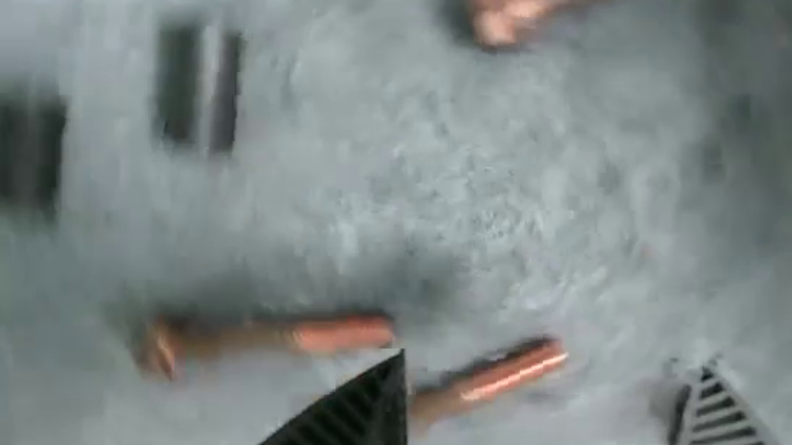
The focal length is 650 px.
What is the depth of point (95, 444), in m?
0.213
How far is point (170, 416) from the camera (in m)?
0.207
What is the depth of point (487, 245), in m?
0.178
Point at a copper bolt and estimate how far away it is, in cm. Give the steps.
Location: (170, 343)
Opposite edges: (144, 349), (384, 345)
Apparent size = sqrt((384 - 144)^2 + (349 - 345)^2) = 240 px
True size: about 7.0 cm
Distance = focal length * true size / apparent size = 650 * 7.0 / 240 = 19.0 cm
